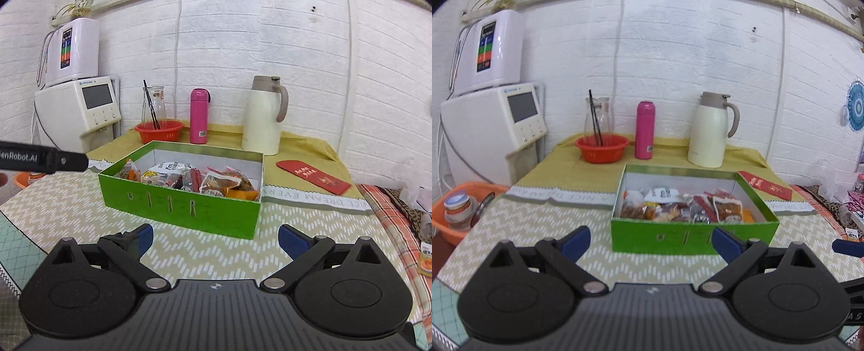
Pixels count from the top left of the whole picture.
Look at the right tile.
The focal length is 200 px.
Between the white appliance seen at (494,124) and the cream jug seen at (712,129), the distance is 72 cm.
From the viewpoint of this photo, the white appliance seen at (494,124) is 47 cm away.
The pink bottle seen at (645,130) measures 6 cm across.
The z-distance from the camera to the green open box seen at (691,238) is 29 cm.
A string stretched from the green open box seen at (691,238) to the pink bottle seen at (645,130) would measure 45 cm.
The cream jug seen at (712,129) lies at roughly 63 cm from the camera.
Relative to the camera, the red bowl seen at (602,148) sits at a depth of 58 cm.
